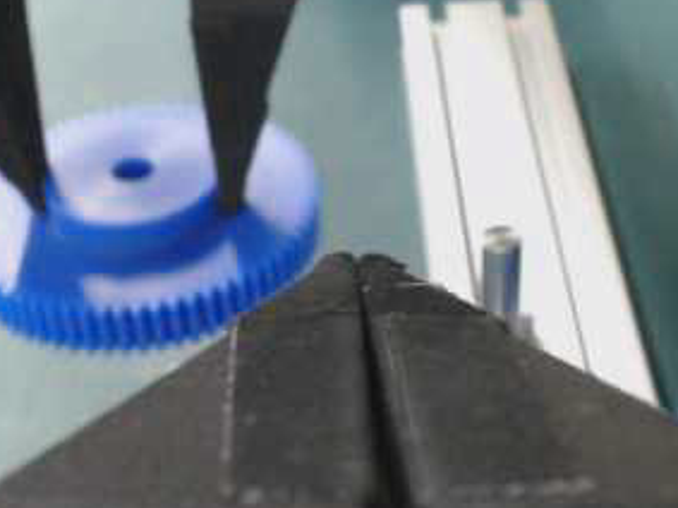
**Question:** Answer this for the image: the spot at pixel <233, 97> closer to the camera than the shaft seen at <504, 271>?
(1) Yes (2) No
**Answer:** (1)

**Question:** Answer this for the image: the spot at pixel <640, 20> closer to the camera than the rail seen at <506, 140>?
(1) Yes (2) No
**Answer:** (2)

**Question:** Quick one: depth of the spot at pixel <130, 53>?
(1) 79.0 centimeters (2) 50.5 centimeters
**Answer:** (1)

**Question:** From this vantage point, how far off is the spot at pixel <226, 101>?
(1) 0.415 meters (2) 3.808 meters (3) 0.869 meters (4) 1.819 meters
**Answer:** (1)

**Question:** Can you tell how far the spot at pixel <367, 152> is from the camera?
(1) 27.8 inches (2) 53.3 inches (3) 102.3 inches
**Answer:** (1)

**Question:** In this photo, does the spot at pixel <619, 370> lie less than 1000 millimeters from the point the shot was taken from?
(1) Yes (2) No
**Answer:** (1)

